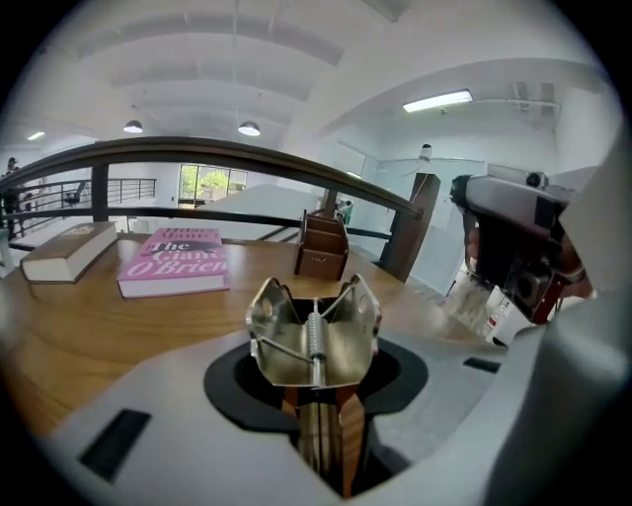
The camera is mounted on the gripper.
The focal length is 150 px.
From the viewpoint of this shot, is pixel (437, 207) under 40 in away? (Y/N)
N

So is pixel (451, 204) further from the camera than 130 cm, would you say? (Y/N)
Y

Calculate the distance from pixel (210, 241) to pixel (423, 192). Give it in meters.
Straight line: 1.230 m.

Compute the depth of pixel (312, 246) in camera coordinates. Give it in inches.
The camera is 13.3 in from pixel (312, 246).

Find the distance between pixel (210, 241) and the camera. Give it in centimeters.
I'd say 28.2 cm.

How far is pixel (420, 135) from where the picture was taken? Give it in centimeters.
229.5 cm, roughly.

